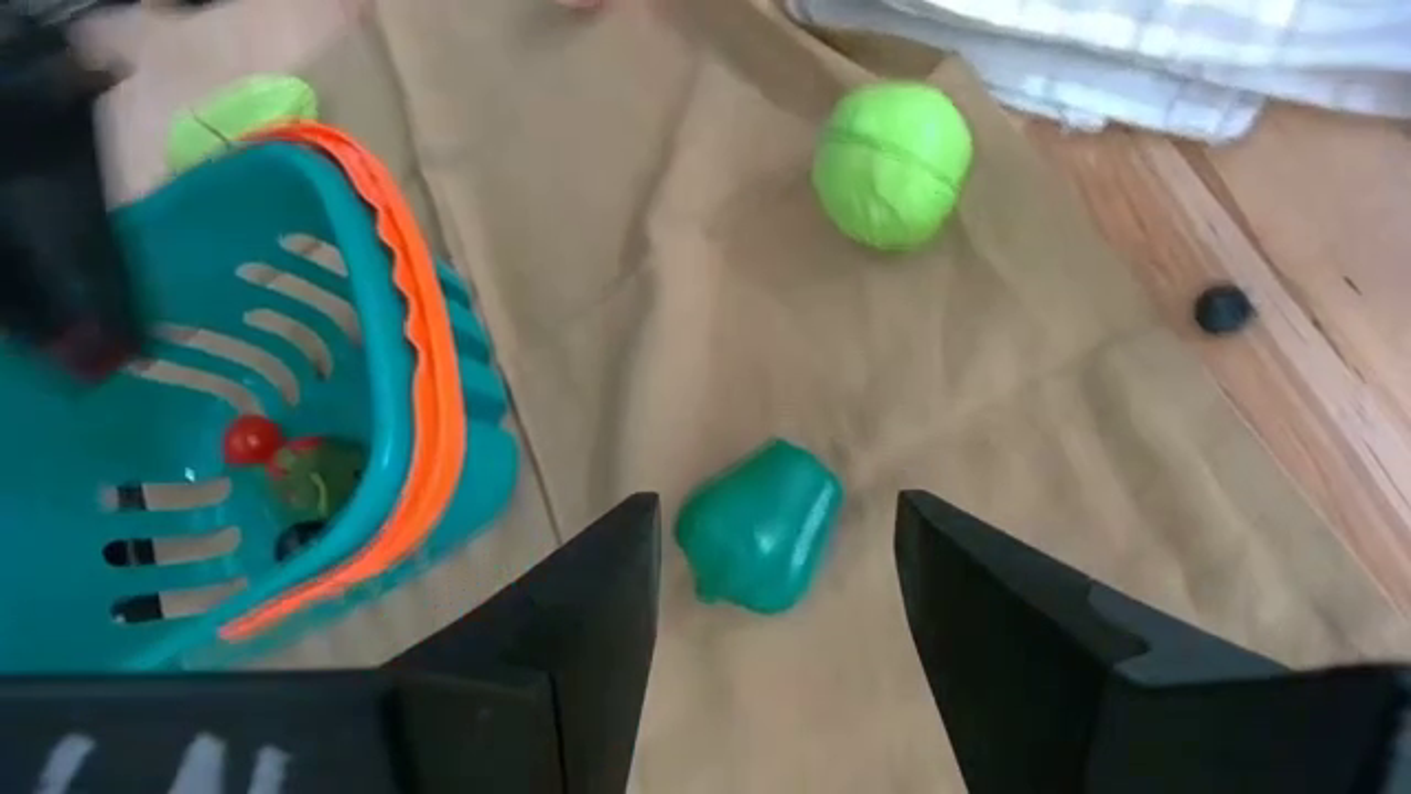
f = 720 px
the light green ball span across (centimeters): 4.9
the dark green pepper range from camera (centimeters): 21.6
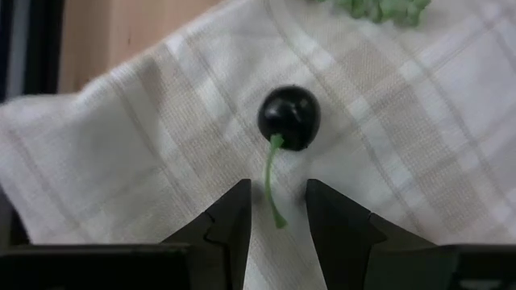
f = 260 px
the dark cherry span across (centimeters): 2.3
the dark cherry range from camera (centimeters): 9.5
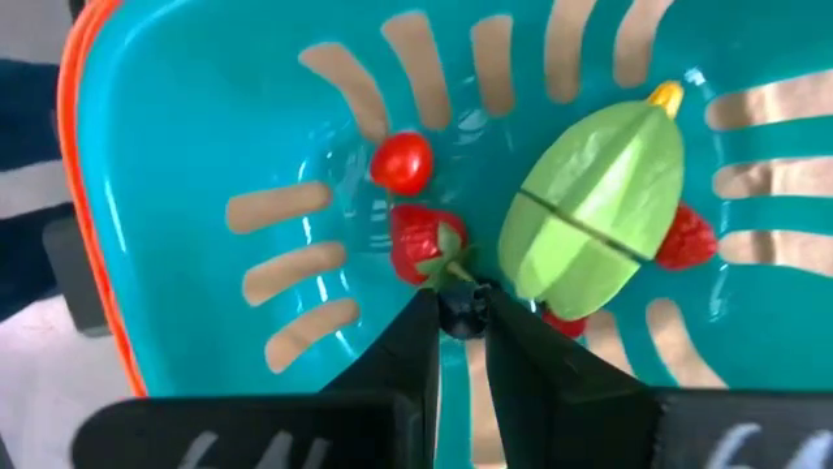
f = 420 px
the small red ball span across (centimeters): 2.3
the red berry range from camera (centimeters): 16.2
